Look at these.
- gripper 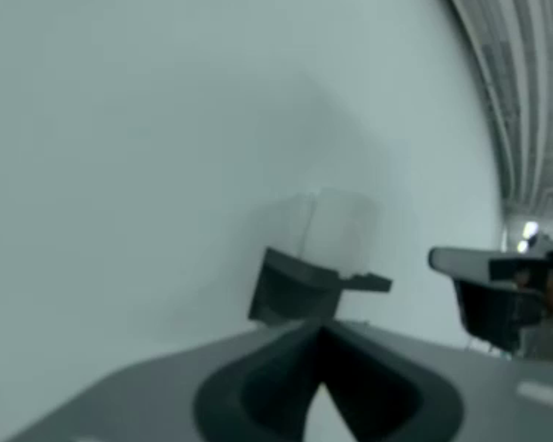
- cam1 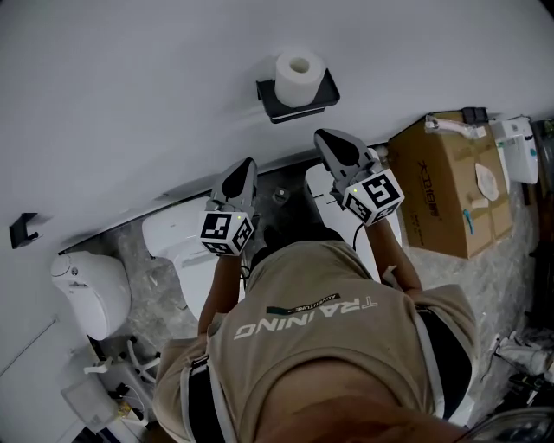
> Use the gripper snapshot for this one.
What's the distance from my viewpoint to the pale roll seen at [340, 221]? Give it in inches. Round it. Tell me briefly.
I'd say 10 inches.
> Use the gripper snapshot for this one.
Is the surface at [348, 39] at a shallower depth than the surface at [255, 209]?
No
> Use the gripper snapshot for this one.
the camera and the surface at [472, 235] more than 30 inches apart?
Yes
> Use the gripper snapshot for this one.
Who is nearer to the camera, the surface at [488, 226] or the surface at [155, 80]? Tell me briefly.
The surface at [155, 80], it seems.
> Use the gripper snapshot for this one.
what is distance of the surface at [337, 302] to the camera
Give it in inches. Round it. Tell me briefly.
14 inches or so.
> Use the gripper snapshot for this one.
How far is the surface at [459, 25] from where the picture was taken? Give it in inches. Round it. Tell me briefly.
I'd say 33 inches.
